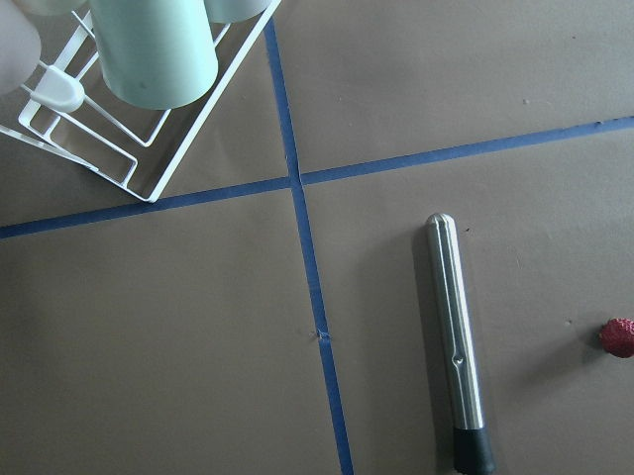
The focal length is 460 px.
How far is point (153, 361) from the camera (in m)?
0.383
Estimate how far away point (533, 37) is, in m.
0.396
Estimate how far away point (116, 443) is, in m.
0.380
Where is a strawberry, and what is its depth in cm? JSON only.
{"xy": [617, 332], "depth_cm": 36.3}
